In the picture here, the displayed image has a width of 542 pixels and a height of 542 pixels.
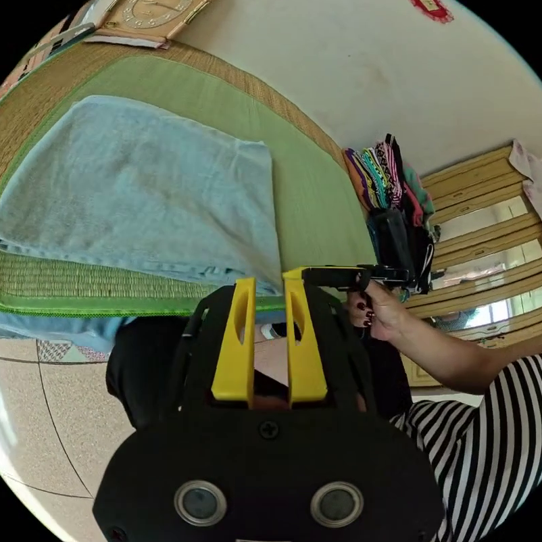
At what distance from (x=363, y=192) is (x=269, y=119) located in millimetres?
675

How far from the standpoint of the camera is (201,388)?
0.059m

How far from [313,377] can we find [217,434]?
40 mm

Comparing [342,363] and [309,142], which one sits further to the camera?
[309,142]

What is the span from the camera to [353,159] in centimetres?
104.6

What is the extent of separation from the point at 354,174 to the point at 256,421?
4.199ft

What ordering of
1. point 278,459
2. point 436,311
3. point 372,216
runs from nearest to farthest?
point 278,459 < point 372,216 < point 436,311

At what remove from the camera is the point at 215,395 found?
0.059m

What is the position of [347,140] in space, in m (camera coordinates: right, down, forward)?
(0.519, -0.910, 1.092)

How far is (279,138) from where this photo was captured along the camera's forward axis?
1.932ft

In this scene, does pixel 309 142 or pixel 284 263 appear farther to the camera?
pixel 309 142

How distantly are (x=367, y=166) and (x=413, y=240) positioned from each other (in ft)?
2.007

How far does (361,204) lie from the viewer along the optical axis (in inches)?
40.57

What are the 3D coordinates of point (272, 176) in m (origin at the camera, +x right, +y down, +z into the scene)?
(0.005, -0.259, 0.487)

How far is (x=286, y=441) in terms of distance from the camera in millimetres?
40

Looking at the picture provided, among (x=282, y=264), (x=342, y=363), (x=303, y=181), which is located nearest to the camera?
(x=342, y=363)

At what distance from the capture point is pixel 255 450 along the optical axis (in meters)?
0.038

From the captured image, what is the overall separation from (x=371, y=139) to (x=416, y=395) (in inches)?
89.58

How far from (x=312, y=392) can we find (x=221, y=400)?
0.034 m

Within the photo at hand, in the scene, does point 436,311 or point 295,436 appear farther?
point 436,311

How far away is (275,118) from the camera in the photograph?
2.064ft

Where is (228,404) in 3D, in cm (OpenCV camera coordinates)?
(-1.6, 4.9, 5.8)

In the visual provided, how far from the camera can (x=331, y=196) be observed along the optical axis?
2.359 feet
